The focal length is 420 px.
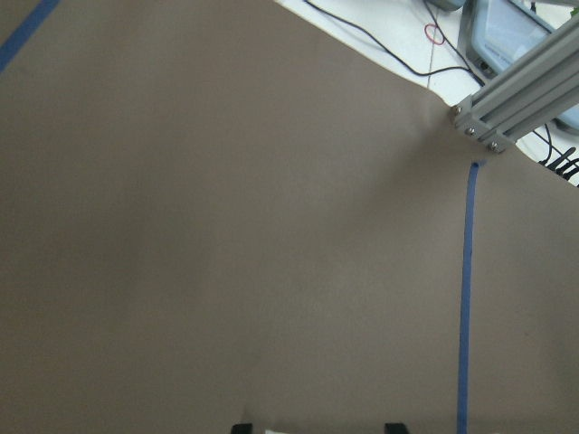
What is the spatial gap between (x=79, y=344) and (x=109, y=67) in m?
0.20

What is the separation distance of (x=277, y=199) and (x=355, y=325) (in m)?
0.11

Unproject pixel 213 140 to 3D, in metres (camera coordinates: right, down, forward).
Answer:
(-0.059, -0.061, 0.325)

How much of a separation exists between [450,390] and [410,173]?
0.19m

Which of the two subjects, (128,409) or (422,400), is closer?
(128,409)

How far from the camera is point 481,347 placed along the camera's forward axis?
359 mm

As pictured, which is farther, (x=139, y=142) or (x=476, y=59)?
(x=476, y=59)

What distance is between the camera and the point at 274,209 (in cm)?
32.4

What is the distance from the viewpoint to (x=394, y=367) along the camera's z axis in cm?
31.7

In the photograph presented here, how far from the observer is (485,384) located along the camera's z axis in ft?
1.14

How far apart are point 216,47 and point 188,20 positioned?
0.107ft

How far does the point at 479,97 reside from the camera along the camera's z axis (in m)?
0.43

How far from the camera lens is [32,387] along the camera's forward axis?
223mm

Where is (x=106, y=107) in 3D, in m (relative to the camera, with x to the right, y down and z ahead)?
(-0.130, -0.080, 0.298)

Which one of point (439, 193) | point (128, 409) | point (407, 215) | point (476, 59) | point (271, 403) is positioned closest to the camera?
point (128, 409)

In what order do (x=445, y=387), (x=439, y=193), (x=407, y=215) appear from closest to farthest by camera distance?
(x=445, y=387) < (x=407, y=215) < (x=439, y=193)

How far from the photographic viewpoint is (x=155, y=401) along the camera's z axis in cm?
24.4

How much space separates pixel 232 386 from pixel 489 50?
2.261 ft

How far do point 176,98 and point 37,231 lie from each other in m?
0.14

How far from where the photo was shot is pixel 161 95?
0.32 metres

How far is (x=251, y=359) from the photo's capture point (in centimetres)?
27.6

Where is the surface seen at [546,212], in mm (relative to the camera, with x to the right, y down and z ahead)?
(288, -7, 470)

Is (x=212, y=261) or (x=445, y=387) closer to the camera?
(x=212, y=261)
